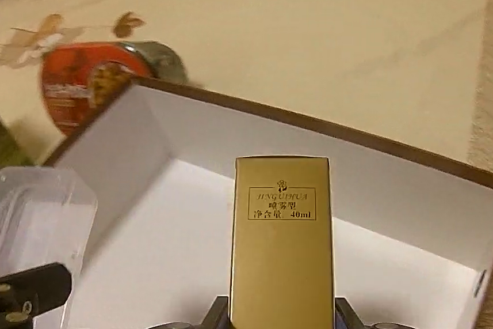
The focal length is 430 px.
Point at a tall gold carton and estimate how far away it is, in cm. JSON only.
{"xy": [283, 265], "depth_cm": 13.0}
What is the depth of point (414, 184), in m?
0.289
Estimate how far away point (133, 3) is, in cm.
75.2
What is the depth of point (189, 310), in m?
0.354
